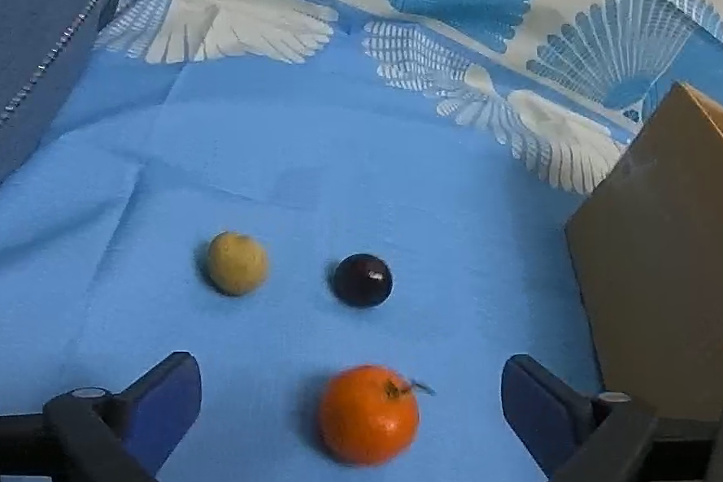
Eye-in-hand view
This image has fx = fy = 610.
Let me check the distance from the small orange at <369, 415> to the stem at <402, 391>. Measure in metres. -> About 0.017 metres apart.
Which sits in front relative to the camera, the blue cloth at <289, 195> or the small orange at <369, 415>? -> The small orange, it seems.
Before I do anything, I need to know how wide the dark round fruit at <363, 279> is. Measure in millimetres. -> That'd be about 30 millimetres.
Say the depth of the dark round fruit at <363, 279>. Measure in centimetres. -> It's 27.6 centimetres away.
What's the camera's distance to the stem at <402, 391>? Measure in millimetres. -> 217 millimetres or so.
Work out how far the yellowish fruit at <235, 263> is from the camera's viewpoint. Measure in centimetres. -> I'd estimate 24.8 centimetres.
